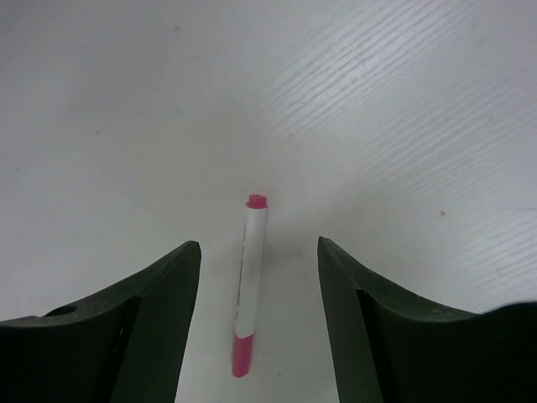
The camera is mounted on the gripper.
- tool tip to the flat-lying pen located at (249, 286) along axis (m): 0.018
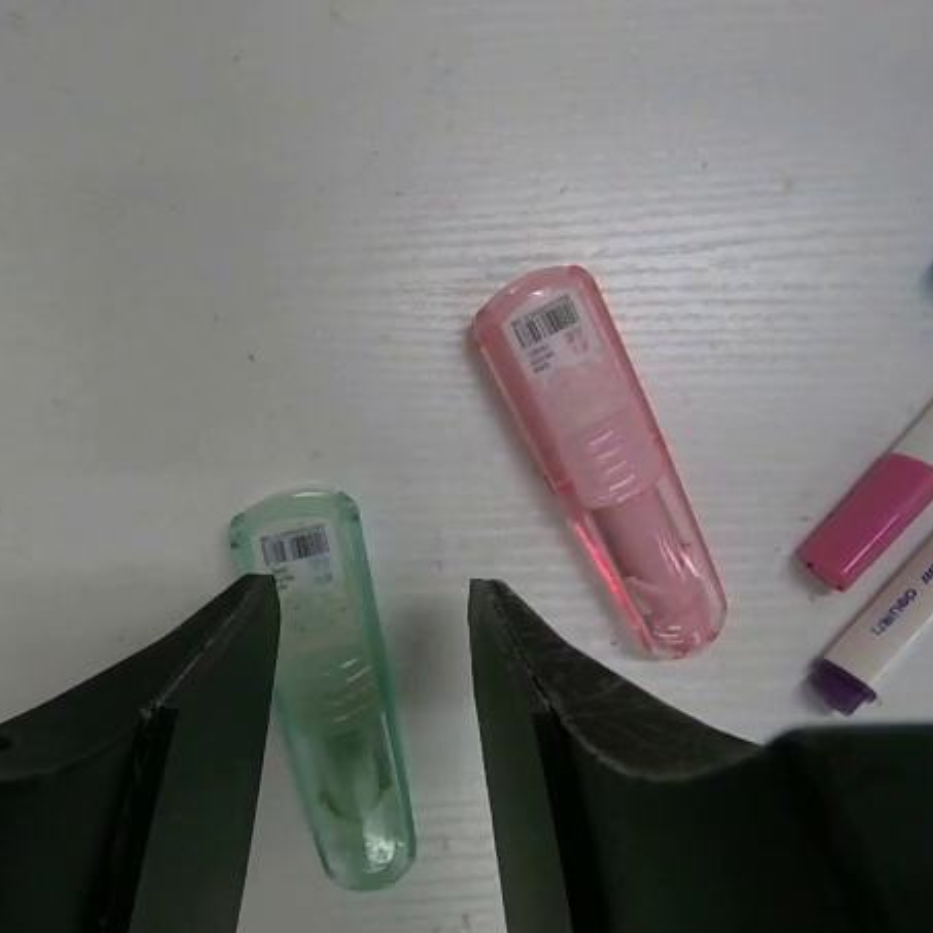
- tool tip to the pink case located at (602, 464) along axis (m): 0.027
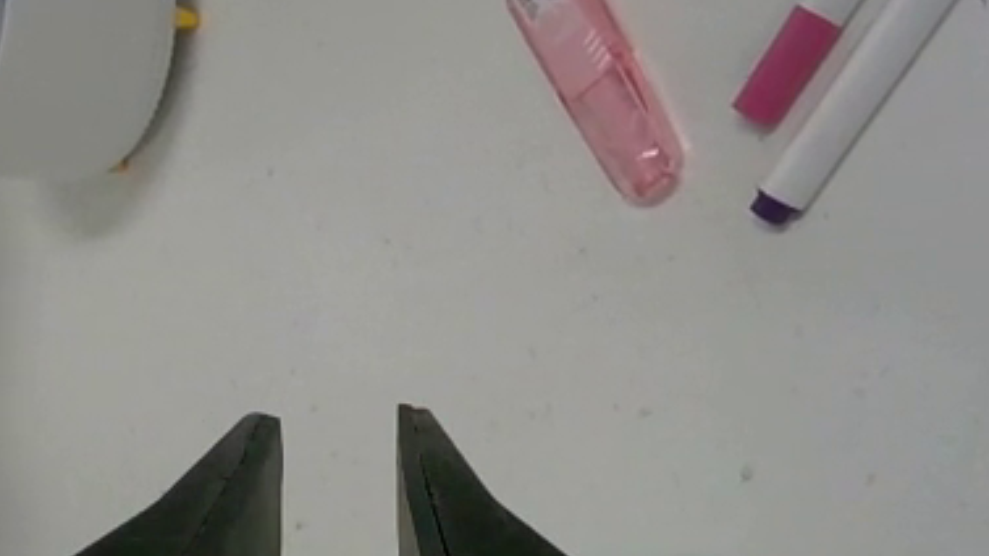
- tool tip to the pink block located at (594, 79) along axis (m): 0.164
